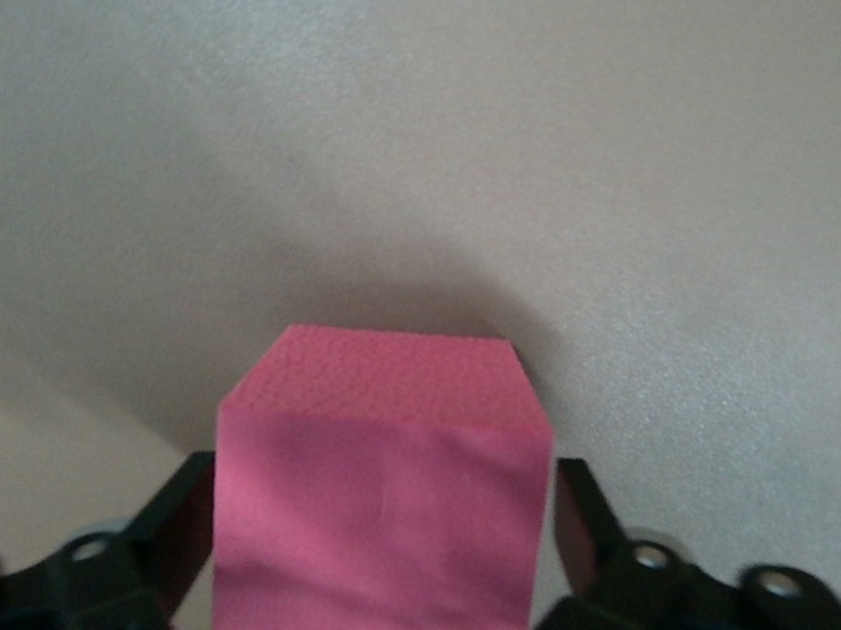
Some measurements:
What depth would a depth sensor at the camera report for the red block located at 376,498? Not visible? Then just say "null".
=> 10.6 cm.
